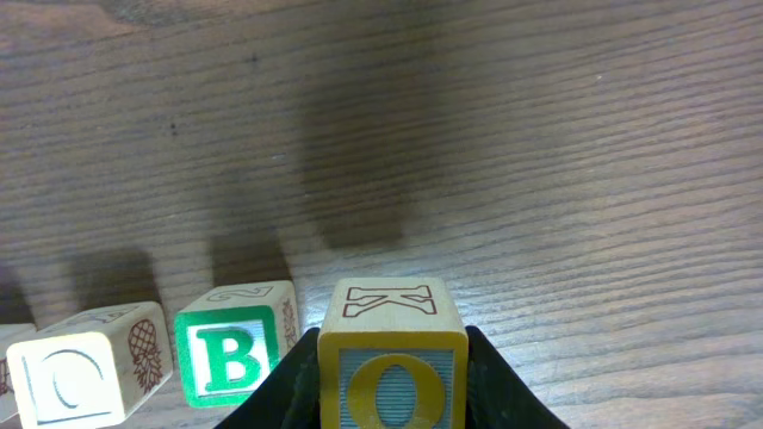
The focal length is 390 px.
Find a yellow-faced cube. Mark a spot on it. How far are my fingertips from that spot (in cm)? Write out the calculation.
Where the fingertips would meet: pixel (380, 351), depth: about 9.5 cm
Yellow-faced cube: pixel (394, 341), depth: about 7.3 cm
Forward = object depth - fingertip depth = 7.3 - 9.5 = -2.2 cm
Right of the fingertips: about 0.3 cm
Down from the fingertips: about -1.0 cm
Total distance = sqrt(forward^2 + right^2 + down^2) = sqrt((-2.2)^2 + 0.3^2 + (-1.0)^2) = 2.4 cm
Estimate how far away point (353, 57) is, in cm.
13.8
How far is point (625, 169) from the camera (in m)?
0.145
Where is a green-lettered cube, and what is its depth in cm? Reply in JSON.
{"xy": [236, 327], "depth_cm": 11.4}
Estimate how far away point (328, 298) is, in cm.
14.5
